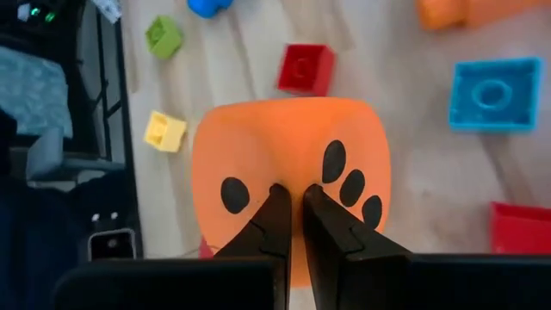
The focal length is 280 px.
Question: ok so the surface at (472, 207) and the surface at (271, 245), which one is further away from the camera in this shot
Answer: surface at (472, 207)

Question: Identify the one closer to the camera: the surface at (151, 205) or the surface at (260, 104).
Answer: surface at (260, 104)

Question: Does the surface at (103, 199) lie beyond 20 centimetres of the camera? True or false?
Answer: true

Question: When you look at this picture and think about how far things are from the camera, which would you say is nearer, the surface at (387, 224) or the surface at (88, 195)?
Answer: surface at (387, 224)

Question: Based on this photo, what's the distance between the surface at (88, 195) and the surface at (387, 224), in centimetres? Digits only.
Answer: 32.5

